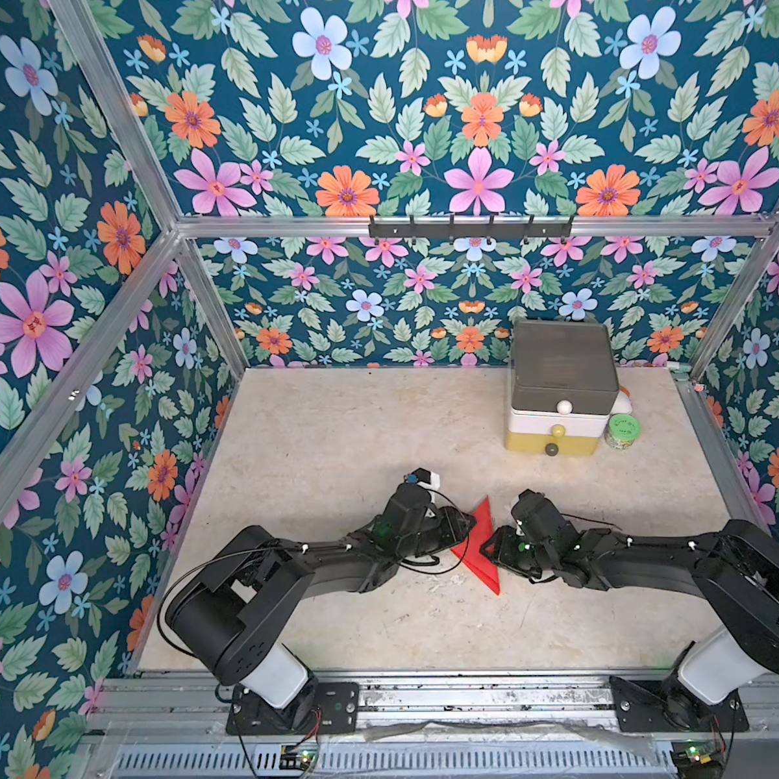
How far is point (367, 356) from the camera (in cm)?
123.5
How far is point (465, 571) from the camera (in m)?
0.891
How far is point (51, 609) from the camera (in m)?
0.687
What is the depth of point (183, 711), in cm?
76.4
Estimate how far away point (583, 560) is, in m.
0.652
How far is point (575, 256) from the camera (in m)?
1.024
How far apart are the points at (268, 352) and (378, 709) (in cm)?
86.4
